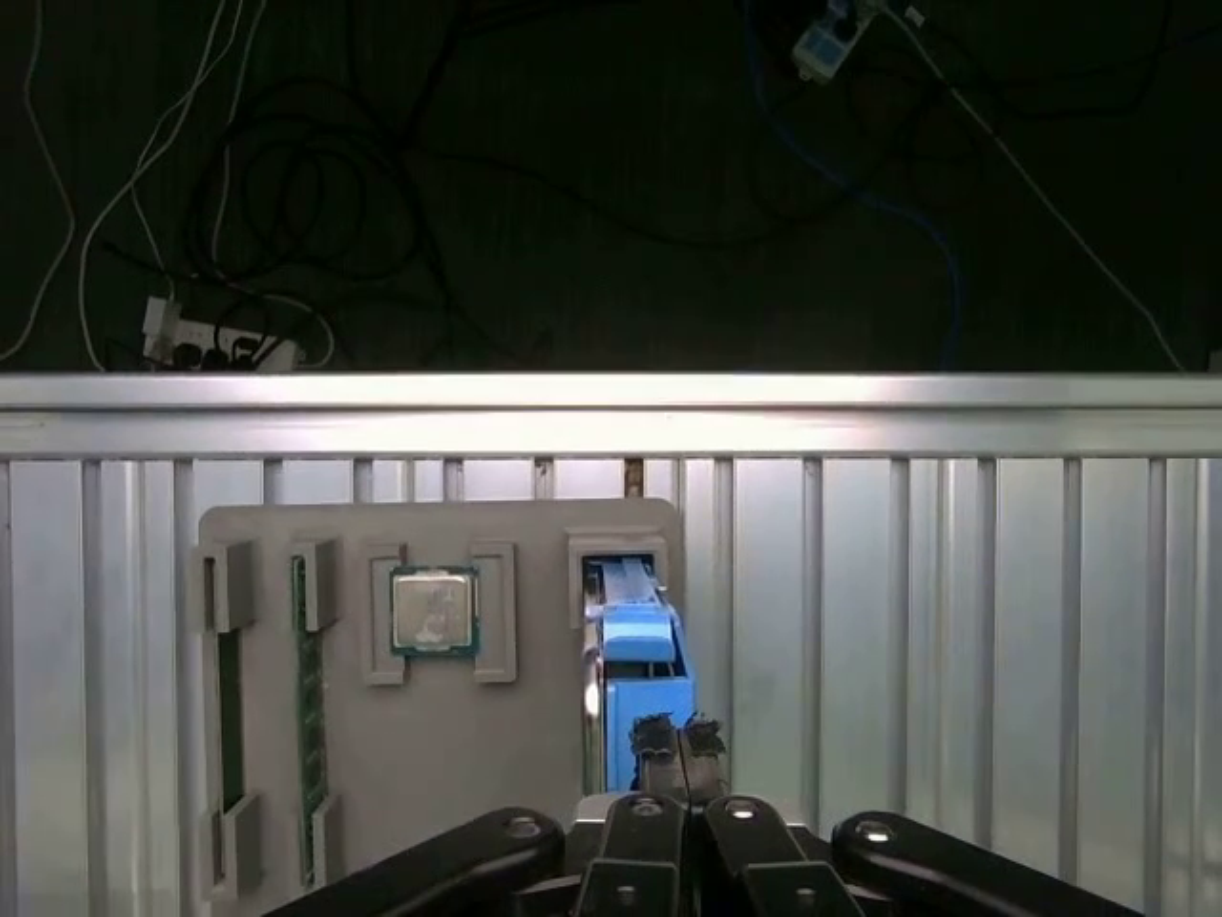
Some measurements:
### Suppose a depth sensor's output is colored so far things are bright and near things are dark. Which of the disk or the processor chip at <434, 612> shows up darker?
the disk

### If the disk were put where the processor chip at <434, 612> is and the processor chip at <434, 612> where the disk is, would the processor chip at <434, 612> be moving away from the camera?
no

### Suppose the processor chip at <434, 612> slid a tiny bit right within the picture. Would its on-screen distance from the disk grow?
no

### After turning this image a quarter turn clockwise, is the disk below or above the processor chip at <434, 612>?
below

